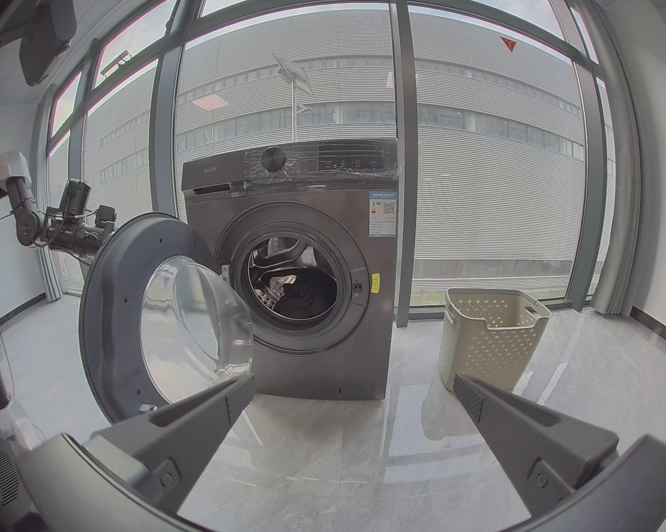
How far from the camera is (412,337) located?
1.02m

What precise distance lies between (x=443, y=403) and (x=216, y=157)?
105.1 centimetres

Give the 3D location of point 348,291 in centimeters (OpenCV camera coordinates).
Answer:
(4.1, 6.6, 55.5)

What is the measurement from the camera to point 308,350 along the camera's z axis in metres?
0.62

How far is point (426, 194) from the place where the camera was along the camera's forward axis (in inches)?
38.58

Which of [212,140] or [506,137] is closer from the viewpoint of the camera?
[506,137]

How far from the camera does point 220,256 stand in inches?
22.22

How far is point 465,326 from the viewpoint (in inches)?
22.51

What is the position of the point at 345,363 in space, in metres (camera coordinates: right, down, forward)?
(0.036, 0.304, 0.621)

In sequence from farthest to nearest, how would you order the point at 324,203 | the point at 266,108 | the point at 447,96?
1. the point at 266,108
2. the point at 447,96
3. the point at 324,203

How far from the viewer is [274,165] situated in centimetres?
46.3

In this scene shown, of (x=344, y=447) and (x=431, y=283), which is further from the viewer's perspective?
(x=431, y=283)

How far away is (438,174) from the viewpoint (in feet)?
3.09

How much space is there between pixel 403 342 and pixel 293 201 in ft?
2.81

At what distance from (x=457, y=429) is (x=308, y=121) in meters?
1.49

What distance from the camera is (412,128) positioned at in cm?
82.8

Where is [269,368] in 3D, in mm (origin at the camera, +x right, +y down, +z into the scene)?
(-218, 343, 662)

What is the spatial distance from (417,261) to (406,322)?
0.34 metres

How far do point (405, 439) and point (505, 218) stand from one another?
119.6cm

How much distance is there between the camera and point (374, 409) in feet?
2.11

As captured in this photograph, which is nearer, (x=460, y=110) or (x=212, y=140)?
(x=460, y=110)

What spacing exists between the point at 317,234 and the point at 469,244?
94.3 centimetres

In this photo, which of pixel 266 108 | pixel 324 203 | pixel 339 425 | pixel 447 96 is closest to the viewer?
pixel 324 203
